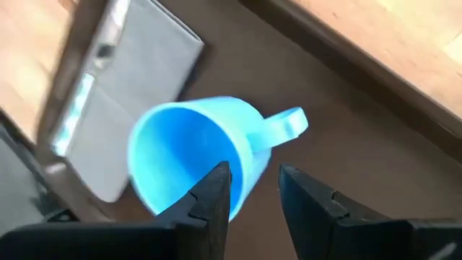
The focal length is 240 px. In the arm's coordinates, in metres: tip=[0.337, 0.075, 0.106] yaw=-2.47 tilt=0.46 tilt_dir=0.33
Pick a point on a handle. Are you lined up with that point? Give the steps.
Handle: pixel (284, 123)
Where the gripper would land: (277, 150)
Error right in the picture ≈ 0.003 m
Error up in the picture ≈ 0.017 m
Picture right, in the arm's axes = (cos(yaw), sin(yaw)) = (cos(-2.47), sin(-2.47)) = (-0.783, -0.622)
Picture up, in the arm's axes = (-sin(yaw), cos(yaw)) = (0.622, -0.783)
Move = error right * picture right + error up * picture up = 0.003 * (-0.783, -0.622) + 0.017 * (0.622, -0.783) = (0.008, -0.015) m
New position = tip + move = (0.337, 0.075) + (0.008, -0.015) = (0.345, 0.060) m
Distance to move = sqrt(0.008^2 + (-0.015)^2) = 0.017 m
Lined up (within 0.02 m)? 0.017 < 0.02, so yes
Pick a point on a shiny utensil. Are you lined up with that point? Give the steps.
Shiny utensil: pixel (79, 108)
Where the gripper would land: (277, 150)
Error right in the picture ≈ -0.263 m
Error up in the picture ≈ 0.006 m
Picture right, in the arm's axes = (cos(yaw), sin(yaw)) = (cos(-2.47), sin(-2.47)) = (-0.783, -0.622)
Picture up, in the arm's axes = (-sin(yaw), cos(yaw)) = (0.622, -0.783)
Move = error right * picture right + error up * picture up = -0.263 * (-0.783, -0.622) + 0.006 * (0.622, -0.783) = (0.210, 0.159) m
New position = tip + move = (0.337, 0.075) + (0.210, 0.159) = (0.547, 0.234) m
Distance to move = sqrt(0.210^2 + 0.159^2) = 0.263 m
Lined up (within 0.02 m)? 0.263 >= 0.02, so no
